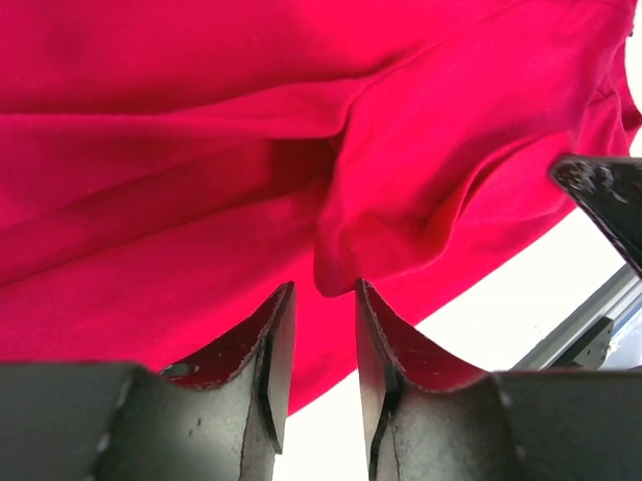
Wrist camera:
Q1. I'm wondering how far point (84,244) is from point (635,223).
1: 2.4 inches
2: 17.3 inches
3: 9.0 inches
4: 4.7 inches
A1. 3: 9.0 inches

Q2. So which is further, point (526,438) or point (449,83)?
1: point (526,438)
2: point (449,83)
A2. 2: point (449,83)

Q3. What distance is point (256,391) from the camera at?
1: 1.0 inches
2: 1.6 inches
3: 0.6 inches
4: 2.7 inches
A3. 4: 2.7 inches

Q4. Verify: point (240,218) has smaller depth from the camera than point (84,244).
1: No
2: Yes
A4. 1: No

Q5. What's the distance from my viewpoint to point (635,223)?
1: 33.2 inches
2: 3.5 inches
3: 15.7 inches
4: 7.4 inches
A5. 4: 7.4 inches

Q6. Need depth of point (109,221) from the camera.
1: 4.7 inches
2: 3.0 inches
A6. 1: 4.7 inches

